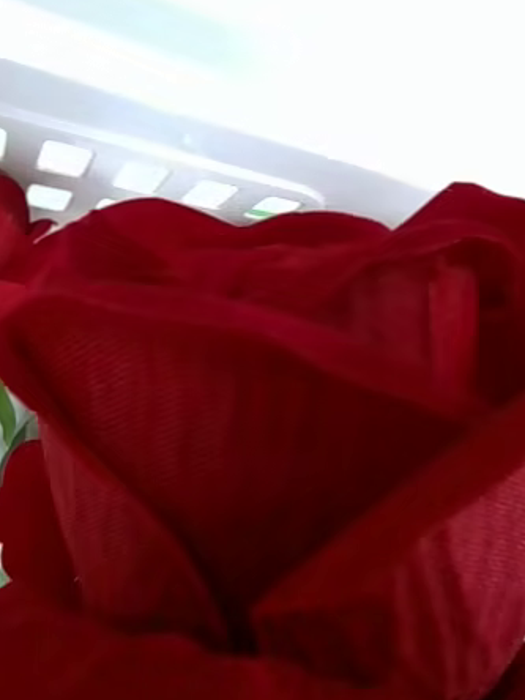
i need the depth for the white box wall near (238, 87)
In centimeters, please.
31.3 centimeters.
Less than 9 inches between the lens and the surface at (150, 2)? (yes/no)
No.
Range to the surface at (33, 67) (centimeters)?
27.2 centimeters.
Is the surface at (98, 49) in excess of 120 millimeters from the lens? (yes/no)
Yes.
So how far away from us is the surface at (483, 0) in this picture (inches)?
15.3 inches.
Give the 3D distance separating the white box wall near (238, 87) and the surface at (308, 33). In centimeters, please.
5.4 centimeters.
